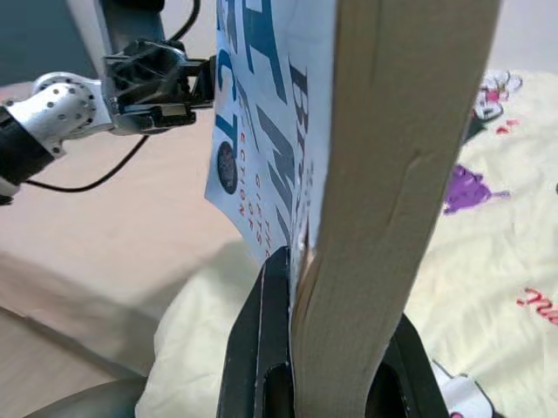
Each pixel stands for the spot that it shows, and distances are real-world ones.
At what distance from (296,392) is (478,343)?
1.215ft

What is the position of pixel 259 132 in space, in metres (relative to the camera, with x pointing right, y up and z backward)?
(-0.007, 0.027, -0.131)

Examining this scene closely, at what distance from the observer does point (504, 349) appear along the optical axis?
34.5 cm

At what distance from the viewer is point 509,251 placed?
1.521ft

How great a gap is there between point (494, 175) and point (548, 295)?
0.976 feet

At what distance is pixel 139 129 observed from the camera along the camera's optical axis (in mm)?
264

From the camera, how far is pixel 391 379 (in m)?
0.07

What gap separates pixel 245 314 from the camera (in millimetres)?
74

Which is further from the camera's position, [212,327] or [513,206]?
[513,206]

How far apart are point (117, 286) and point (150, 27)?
49.0 centimetres

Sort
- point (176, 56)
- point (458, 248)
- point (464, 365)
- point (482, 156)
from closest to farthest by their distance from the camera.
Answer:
1. point (176, 56)
2. point (464, 365)
3. point (458, 248)
4. point (482, 156)

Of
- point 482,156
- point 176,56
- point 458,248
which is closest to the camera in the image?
point 176,56

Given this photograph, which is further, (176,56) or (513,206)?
(513,206)

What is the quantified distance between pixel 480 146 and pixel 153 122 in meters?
0.70

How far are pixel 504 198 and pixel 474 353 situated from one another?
32.5 cm

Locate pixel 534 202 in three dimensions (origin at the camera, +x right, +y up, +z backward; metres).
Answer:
(0.397, 0.002, -0.545)

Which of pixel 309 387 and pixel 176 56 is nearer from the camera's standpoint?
pixel 309 387

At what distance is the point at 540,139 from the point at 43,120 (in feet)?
2.73

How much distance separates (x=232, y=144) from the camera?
0.19 meters

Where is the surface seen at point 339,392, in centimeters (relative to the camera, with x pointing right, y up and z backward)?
(1.1, -3.3, -6.1)

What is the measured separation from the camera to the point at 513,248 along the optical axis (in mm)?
466

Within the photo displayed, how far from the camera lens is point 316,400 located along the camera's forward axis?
62 millimetres

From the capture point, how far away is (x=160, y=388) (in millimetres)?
367
